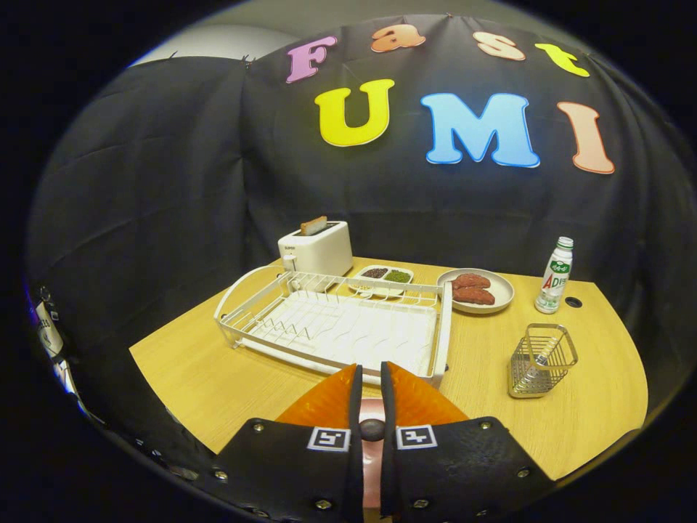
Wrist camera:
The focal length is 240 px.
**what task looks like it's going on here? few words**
tabletop kitchen manipulation

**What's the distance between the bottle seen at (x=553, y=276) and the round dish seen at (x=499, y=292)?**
166mm

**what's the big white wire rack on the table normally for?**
It's for holding washed dishes while they drain and dry.

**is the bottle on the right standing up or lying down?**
It's standing upright.

